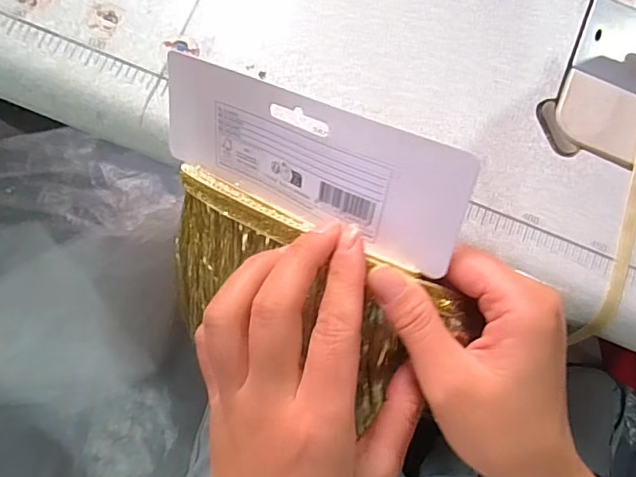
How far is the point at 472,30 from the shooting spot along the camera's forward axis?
33.8 centimetres

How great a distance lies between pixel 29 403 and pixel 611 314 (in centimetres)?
56.7

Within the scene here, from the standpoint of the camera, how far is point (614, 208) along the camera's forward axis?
310 millimetres

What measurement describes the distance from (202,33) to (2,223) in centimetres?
37.4

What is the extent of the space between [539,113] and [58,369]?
0.527 metres

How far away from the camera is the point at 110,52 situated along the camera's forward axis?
35.1 cm

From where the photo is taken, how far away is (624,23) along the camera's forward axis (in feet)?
1.095

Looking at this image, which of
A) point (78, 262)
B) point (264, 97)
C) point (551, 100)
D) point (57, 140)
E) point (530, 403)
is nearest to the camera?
point (530, 403)

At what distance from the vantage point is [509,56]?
33.2cm

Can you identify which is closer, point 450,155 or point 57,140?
point 450,155

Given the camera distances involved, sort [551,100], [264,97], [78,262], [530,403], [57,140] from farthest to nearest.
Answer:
[57,140] → [78,262] → [551,100] → [264,97] → [530,403]

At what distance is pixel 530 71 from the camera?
0.329m

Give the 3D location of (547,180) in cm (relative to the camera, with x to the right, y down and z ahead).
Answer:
(15.8, -4.0, 31.7)

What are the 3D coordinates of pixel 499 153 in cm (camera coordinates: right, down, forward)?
(12.5, -5.8, 32.4)

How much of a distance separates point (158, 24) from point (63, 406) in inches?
16.06

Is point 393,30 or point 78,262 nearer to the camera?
point 393,30

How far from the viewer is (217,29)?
34.9 cm

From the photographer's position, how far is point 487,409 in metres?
0.176

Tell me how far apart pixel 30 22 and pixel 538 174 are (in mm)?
344

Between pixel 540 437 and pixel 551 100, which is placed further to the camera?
pixel 551 100

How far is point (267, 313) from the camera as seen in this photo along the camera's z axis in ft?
0.614

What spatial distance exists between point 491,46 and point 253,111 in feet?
0.645

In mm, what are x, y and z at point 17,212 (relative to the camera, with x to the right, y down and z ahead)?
(-312, -27, 600)
